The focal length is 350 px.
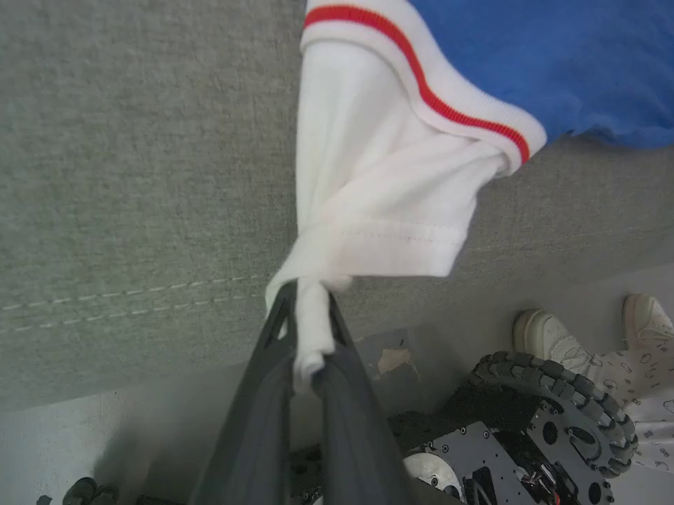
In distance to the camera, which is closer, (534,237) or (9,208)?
(9,208)

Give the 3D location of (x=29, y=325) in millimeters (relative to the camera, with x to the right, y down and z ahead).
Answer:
(-96, 23, 102)

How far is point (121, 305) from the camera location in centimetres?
11.2

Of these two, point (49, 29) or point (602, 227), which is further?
point (602, 227)

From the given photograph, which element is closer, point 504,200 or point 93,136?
point 93,136

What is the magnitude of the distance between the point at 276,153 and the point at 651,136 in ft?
0.65

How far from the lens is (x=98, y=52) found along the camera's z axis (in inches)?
3.57

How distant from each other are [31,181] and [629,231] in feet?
1.03

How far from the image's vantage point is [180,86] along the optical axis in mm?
100

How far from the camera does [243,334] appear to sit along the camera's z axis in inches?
5.46

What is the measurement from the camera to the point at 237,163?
11.0cm

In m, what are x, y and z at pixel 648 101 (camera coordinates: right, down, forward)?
(0.162, -0.079, 0.181)

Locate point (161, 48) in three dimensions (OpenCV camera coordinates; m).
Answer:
(-0.052, -0.061, 0.097)

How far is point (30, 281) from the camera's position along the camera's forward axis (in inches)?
3.78

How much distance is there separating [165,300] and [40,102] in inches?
2.71

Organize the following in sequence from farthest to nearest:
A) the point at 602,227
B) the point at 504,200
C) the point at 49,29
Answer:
1. the point at 602,227
2. the point at 504,200
3. the point at 49,29

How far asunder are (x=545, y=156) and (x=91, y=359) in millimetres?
205

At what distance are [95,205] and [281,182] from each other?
5.6 centimetres

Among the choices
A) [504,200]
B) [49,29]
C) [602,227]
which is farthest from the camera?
[602,227]

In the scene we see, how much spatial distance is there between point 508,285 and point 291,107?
0.16m

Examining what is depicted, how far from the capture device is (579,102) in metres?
0.15

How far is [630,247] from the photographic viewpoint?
24.8 centimetres

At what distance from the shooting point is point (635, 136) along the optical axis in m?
0.18
